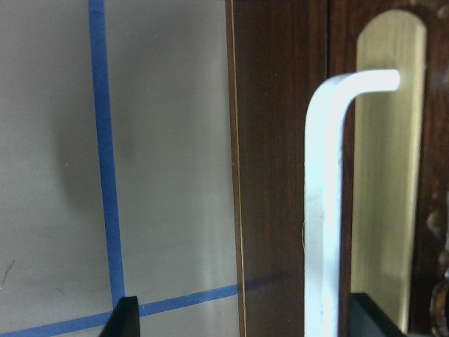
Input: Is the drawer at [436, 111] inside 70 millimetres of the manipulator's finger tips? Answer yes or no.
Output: No.
